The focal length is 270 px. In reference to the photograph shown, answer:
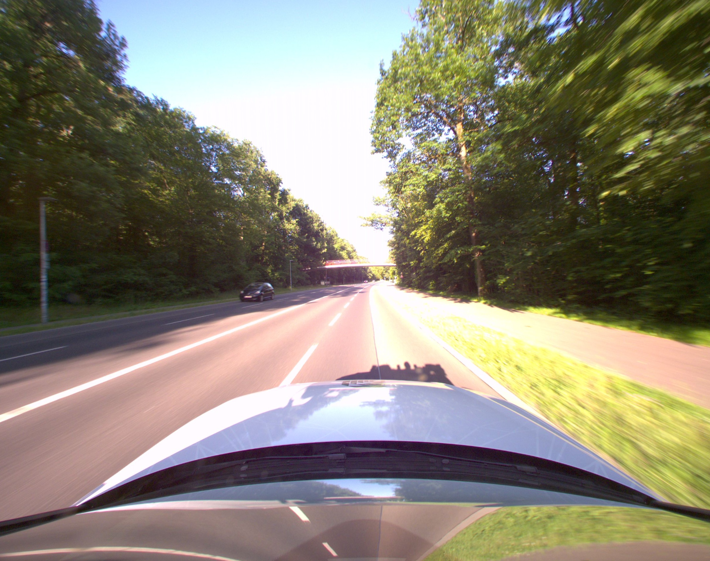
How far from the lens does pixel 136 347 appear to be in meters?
6.13

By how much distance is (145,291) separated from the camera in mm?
19236

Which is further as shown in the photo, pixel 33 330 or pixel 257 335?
pixel 33 330

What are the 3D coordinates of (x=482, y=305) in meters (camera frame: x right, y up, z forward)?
(6.49, -1.39, 14.08)

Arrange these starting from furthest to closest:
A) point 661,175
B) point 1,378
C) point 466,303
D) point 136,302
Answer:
point 136,302, point 466,303, point 661,175, point 1,378

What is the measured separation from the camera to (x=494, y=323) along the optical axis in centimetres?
867

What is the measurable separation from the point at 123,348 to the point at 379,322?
690 centimetres

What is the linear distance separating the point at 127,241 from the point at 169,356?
34.4m

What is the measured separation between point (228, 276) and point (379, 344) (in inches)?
1344

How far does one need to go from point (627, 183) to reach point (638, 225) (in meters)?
3.30

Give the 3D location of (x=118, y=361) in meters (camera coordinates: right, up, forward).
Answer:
(-4.57, -1.54, 5.03)

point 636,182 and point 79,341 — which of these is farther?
point 79,341

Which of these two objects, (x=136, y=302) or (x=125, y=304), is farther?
(x=136, y=302)

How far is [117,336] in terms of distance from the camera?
287 inches

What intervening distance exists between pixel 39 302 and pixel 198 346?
14.8m

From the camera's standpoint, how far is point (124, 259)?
18.1 m

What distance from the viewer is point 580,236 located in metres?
9.37

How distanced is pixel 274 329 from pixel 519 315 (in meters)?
8.85

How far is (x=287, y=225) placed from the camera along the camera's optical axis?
50772 mm

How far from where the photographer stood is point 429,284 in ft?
108

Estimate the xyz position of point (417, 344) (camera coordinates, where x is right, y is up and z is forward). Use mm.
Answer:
(1353, -1525, 6238)

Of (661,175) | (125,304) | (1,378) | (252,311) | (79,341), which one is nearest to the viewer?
(1,378)

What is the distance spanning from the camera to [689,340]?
580 cm
